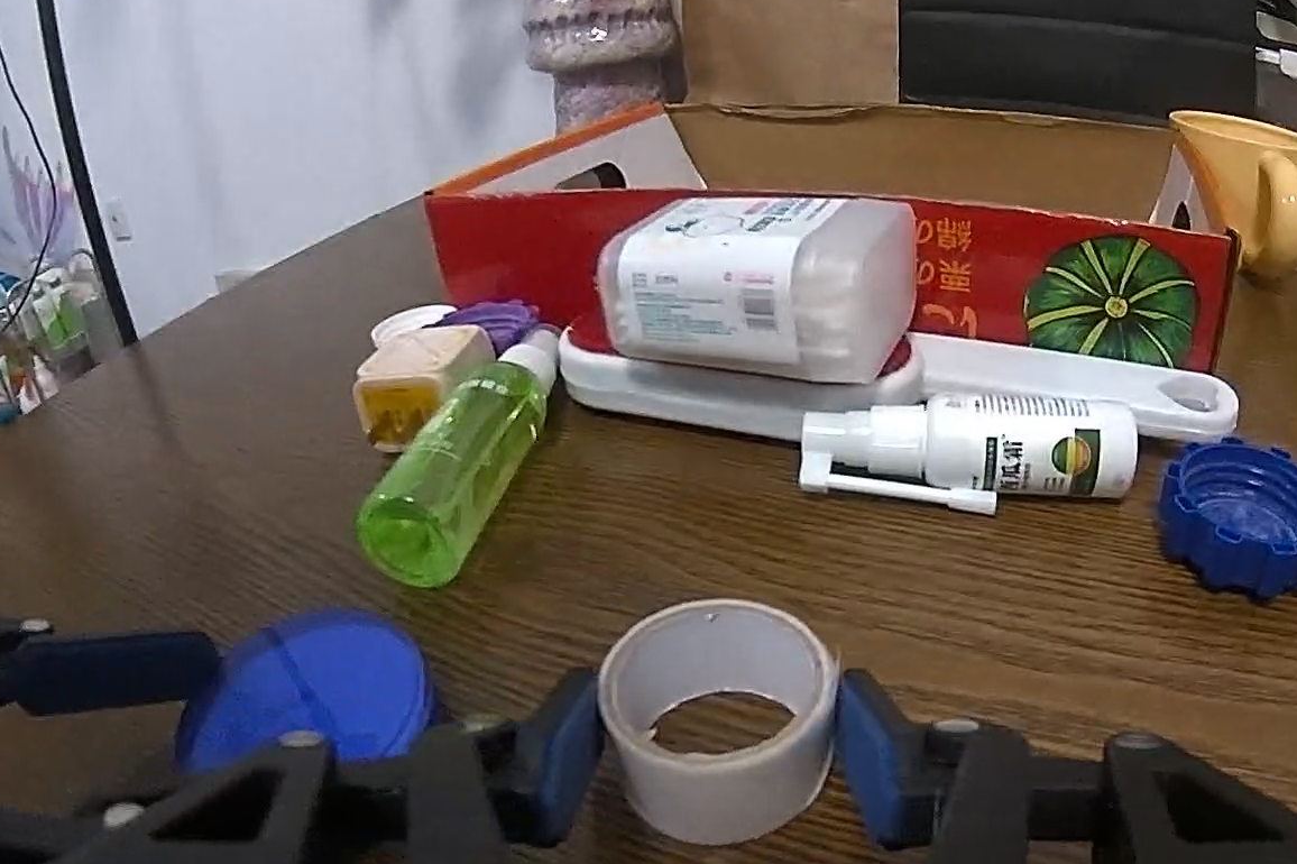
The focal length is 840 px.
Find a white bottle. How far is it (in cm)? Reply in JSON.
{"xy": [976, 447], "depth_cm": 22.2}
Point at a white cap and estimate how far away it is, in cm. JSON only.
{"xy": [534, 356], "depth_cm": 28.8}
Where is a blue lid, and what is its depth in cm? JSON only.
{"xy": [1251, 518], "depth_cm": 19.0}
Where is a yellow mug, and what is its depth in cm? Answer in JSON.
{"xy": [1257, 174], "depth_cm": 35.1}
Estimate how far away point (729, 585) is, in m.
0.213
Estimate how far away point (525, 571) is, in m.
0.226
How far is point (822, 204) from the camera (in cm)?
24.5
